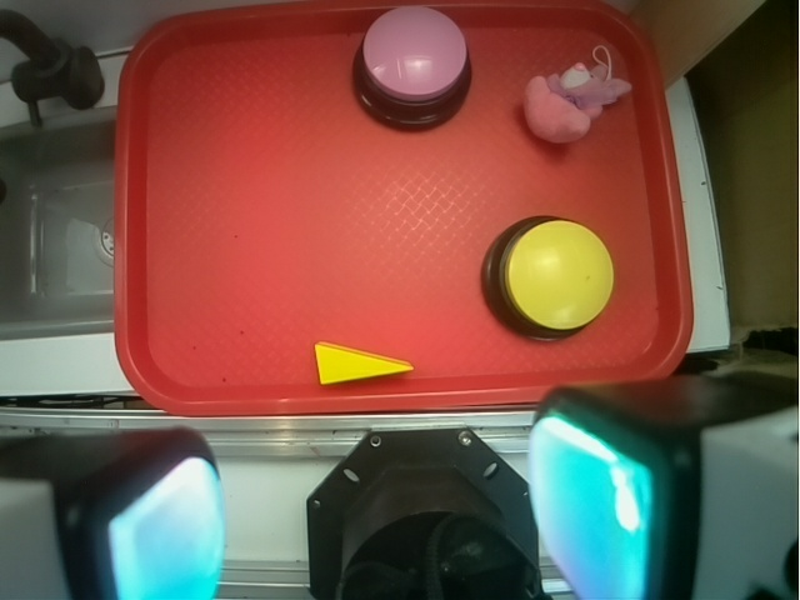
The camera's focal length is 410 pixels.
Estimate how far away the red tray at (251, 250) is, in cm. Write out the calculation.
Physical size: about 42.4 cm
Opposite edges: (116, 212), (679, 197)
Size in the image = sqrt((679 - 116)^2 + (212 - 197)^2) = 563 px
Depth = focal length * physical size / size in the image = 410 * 42.4 / 563 = 30.9 cm
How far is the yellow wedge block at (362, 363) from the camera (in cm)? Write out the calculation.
Physical size: about 6.5 cm
Opposite edges: (316, 363), (409, 363)
Size in the image = 409 - 316 = 93 px
Depth = focal length * physical size / size in the image = 410 * 6.5 / 93 = 28.7 cm
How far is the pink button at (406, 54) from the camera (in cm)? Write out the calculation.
Physical size: about 7.4 cm
Opposite edges: (363, 54), (466, 54)
Size in the image = 466 - 363 = 103 px
Depth = focal length * physical size / size in the image = 410 * 7.4 / 103 = 29.5 cm
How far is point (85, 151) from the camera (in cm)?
32.0
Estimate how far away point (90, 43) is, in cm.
31.3
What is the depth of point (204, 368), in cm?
30.3
